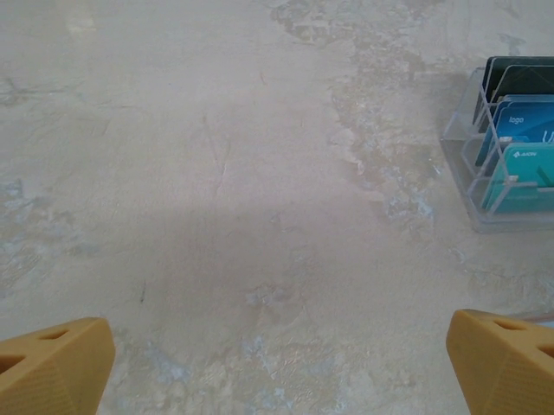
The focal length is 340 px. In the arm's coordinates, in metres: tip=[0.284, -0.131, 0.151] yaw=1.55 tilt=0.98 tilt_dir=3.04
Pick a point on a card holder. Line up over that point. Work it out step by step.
Card holder: pixel (522, 207)
Where the gripper would land: (250, 366)
Gap right in the image ≈ 0.215 m
Gap up in the image ≈ 0.117 m
Image right, in the arm's axes = (cos(yaw), sin(yaw)) = (cos(1.55), sin(1.55)) = (0.021, 1.000)
Image up, in the arm's axes = (-sin(yaw), cos(yaw)) = (-1.000, 0.021)
Move = gap right · image right + gap up · image up = 0.215 · (0.021, 1.000) + 0.117 · (-1.000, 0.021) = (-0.112, 0.217) m
Target = tip + move = (0.284, -0.131) + (-0.112, 0.217) = (0.172, 0.086) m
Length of the move = √((-0.112)² + 0.217²) = 0.244 m
Lined up to begin with (within 0.02 m)? 0.244 ≥ 0.02, so no
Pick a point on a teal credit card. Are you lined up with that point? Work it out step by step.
Teal credit card: pixel (530, 160)
Where the gripper would land: (250, 366)
Gap right in the image ≈ 0.204 m
Gap up in the image ≈ 0.139 m
Image right, in the arm's axes = (cos(yaw), sin(yaw)) = (cos(1.55), sin(1.55)) = (0.021, 1.000)
Image up, in the arm's axes = (-sin(yaw), cos(yaw)) = (-1.000, 0.021)
Move = gap right · image right + gap up · image up = 0.204 · (0.021, 1.000) + 0.139 · (-1.000, 0.021) = (-0.135, 0.207) m
Target = tip + move = (0.284, -0.131) + (-0.135, 0.207) = (0.149, 0.076) m
Length of the move = √((-0.135)² + 0.207²) = 0.247 m
Lined up (within 0.02 m)? 0.247 ≥ 0.02, so no
